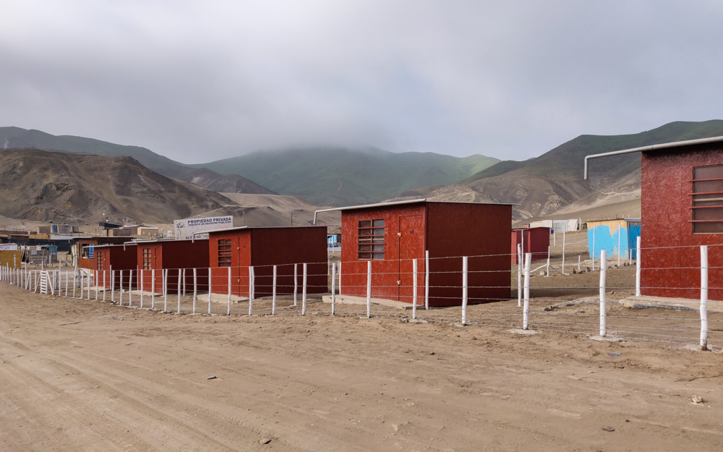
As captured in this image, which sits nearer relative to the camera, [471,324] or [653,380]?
[653,380]

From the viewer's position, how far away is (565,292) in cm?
1634

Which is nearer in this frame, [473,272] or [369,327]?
[369,327]

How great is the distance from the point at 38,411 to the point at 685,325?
8952mm

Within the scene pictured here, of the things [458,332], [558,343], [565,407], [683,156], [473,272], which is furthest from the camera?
[473,272]

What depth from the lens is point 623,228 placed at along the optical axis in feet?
90.1

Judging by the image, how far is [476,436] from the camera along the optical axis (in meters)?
4.19

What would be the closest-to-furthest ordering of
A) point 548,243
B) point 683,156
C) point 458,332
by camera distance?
point 458,332, point 683,156, point 548,243

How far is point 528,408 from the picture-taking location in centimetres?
473

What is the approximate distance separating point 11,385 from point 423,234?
985 cm

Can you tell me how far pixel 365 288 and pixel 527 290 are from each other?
7.86 m

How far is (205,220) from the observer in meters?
41.0

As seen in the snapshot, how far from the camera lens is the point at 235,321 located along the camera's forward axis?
12.7 m

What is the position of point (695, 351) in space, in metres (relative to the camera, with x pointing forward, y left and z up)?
(6.40, -4.09, -1.53)

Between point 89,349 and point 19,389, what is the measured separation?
2.76 meters

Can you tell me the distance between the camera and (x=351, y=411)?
16.3ft

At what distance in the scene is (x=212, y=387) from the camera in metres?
6.13

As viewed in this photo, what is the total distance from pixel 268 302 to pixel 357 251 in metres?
3.95

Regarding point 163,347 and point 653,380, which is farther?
point 163,347

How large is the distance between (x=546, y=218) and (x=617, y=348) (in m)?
72.2

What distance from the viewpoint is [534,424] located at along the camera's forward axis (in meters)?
4.35

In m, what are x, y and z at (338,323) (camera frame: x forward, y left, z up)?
(10.80, 0.47, -2.02)

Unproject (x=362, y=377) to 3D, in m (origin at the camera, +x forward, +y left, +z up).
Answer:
(6.17, -0.01, -1.79)
